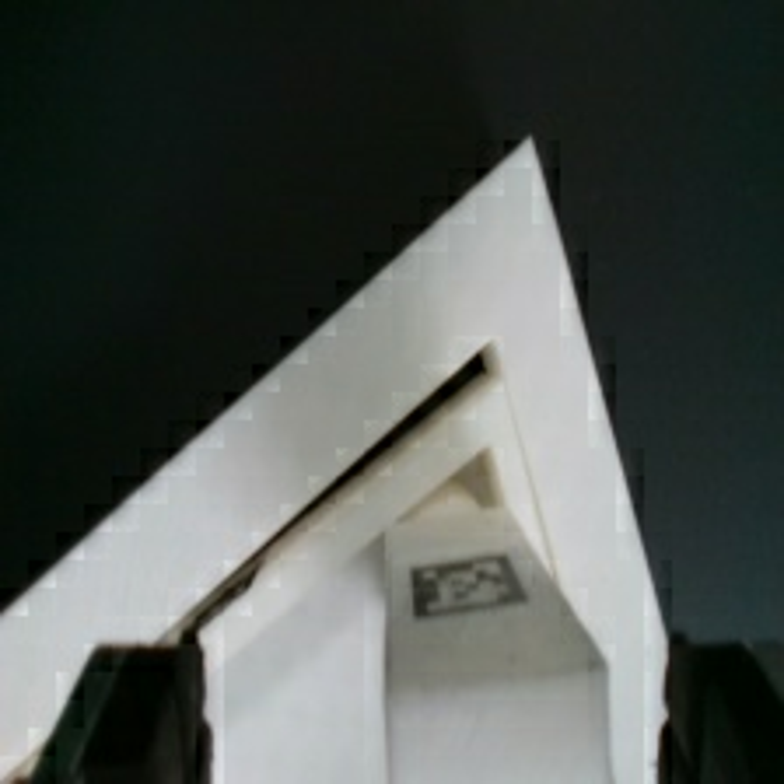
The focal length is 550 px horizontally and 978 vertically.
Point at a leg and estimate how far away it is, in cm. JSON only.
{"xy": [467, 586], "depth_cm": 11.1}
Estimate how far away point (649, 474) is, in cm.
16.5
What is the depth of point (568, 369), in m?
0.134
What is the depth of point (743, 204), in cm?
16.2
